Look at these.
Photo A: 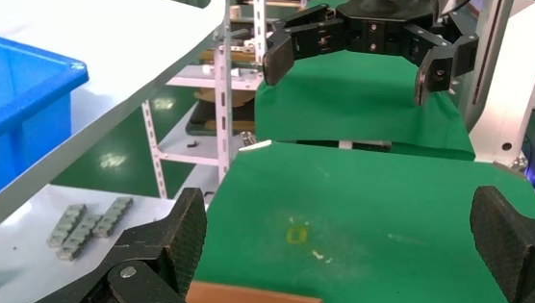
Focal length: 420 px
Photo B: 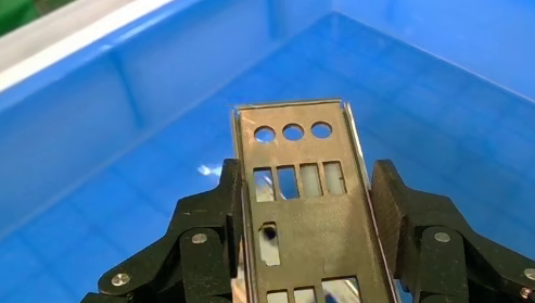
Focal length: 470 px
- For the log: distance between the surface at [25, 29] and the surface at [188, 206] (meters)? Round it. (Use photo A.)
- roughly 0.5 m
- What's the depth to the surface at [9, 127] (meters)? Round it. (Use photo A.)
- 0.3 m, roughly.
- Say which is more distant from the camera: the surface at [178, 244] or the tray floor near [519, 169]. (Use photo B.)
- Probably the tray floor near [519, 169].
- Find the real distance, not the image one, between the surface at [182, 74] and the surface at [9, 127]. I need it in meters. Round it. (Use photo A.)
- About 1.3 m.
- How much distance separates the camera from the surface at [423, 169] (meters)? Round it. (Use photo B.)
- Roughly 0.3 m from the viewpoint.
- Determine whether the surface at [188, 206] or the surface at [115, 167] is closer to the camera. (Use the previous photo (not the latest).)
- The surface at [188, 206] sits closer.
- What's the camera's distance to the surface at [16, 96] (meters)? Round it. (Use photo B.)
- The camera is 0.2 m from the surface at [16, 96].
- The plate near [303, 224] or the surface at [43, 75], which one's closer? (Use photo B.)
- The plate near [303, 224], I think.
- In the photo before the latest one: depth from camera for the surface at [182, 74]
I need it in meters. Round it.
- Roughly 1.6 m from the viewpoint.
